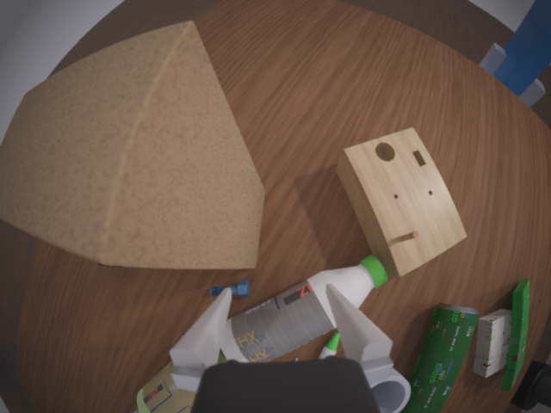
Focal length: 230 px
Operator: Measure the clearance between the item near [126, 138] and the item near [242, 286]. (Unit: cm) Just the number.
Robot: 1.3
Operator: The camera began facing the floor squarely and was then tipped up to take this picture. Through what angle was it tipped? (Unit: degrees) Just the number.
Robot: 16
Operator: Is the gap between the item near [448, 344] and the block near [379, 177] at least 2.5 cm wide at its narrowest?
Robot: Yes.
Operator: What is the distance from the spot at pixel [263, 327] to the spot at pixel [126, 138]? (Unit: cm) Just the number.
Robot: 17.1
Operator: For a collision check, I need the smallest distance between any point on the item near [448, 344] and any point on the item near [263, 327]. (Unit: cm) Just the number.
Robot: 7.2
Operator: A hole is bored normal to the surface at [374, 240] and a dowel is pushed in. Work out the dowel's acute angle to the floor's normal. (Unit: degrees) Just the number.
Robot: 90
